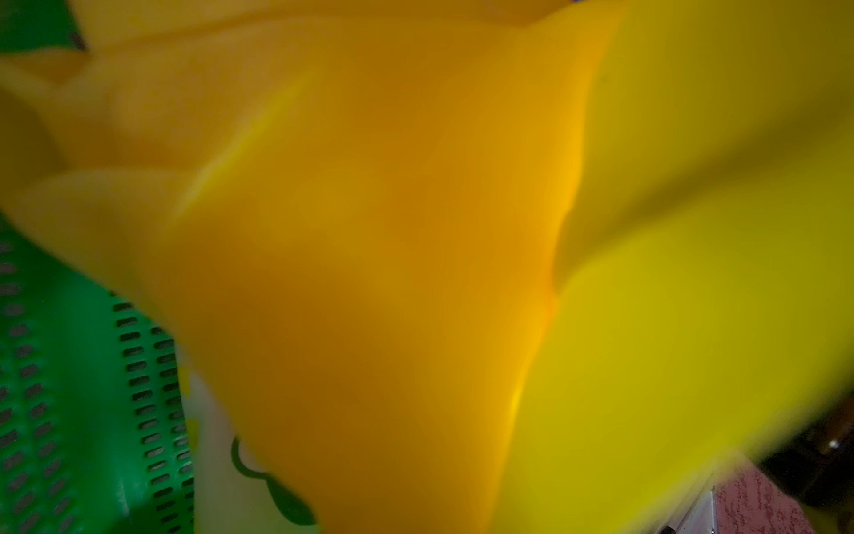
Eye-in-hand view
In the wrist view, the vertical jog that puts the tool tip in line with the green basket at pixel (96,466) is 44 mm down.
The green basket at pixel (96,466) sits 130 mm from the camera.
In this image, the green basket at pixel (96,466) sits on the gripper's left.
